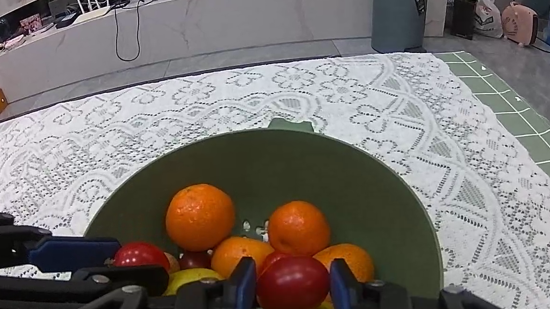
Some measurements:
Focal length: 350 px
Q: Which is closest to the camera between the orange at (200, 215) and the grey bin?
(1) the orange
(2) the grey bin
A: 1
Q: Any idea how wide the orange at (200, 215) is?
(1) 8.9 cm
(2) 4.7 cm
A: 2
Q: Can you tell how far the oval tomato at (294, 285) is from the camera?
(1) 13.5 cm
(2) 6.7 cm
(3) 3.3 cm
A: 1
